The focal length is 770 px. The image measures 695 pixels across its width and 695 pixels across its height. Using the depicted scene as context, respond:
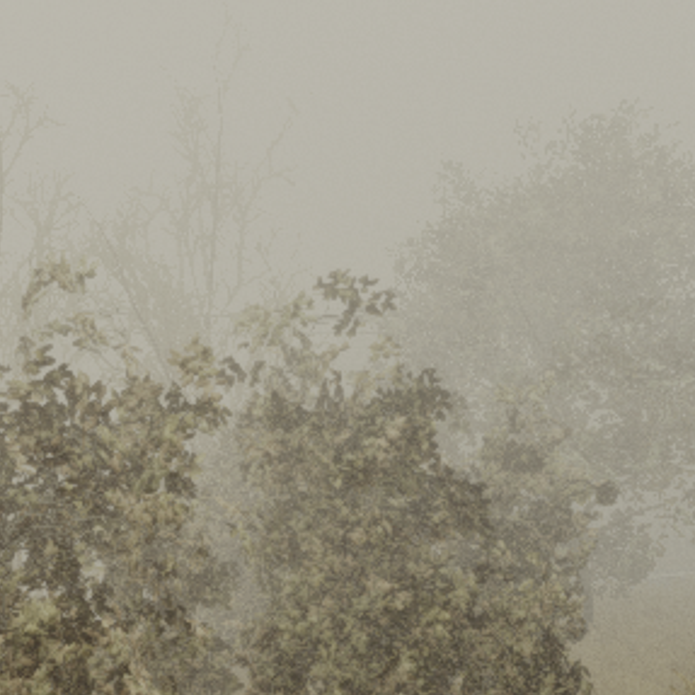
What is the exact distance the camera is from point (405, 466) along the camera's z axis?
343 inches

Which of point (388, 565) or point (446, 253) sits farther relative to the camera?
point (446, 253)

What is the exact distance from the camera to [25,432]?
6.44 meters

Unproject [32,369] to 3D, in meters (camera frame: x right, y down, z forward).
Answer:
(-2.53, 0.18, 5.91)

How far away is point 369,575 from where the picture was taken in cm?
981

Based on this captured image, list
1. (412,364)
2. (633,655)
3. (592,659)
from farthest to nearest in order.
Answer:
(412,364)
(633,655)
(592,659)

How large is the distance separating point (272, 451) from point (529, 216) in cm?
1481

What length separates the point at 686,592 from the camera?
33173 mm

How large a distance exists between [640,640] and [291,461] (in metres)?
14.3

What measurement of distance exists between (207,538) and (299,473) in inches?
87.2

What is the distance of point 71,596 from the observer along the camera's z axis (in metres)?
6.32

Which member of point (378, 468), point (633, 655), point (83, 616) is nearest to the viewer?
point (83, 616)

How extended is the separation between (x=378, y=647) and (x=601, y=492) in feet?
18.6

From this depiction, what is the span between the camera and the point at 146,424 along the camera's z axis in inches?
286

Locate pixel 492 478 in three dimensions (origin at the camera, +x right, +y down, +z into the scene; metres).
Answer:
(2.33, 2.20, 13.47)

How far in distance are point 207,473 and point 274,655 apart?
746cm

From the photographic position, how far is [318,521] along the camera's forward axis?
1008 centimetres

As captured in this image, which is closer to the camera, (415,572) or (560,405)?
(415,572)

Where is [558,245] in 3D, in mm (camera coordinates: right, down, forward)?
(5755, -2858, 22860)

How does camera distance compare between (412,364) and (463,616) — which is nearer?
(463,616)

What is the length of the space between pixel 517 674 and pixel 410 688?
1306 millimetres

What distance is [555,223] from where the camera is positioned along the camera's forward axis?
2082cm

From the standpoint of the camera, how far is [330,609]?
28.8 ft
